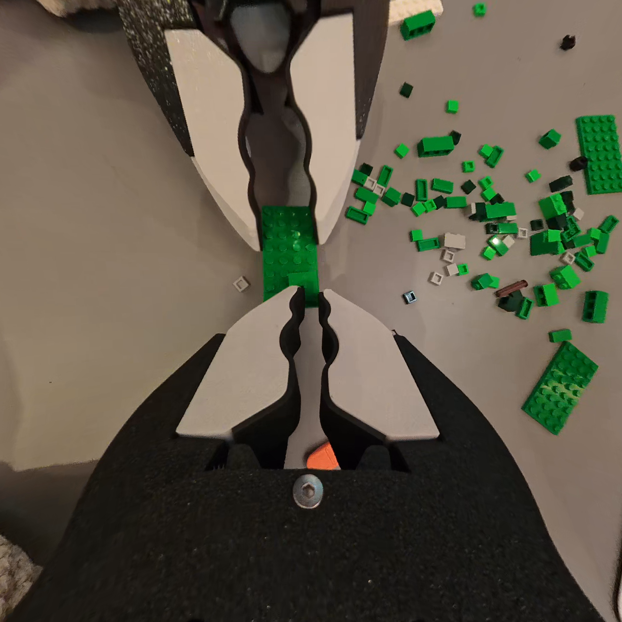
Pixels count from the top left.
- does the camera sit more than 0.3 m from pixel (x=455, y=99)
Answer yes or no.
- No
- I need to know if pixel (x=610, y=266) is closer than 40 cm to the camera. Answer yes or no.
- Yes
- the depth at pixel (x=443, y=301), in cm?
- It's roughly 19.6 cm from the lens.
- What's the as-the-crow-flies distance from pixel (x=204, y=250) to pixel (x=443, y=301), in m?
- Close to 0.176 m.
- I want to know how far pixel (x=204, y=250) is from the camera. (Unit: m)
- Maybe 0.178 m.
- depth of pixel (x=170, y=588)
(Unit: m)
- It's roughly 0.039 m from the lens.
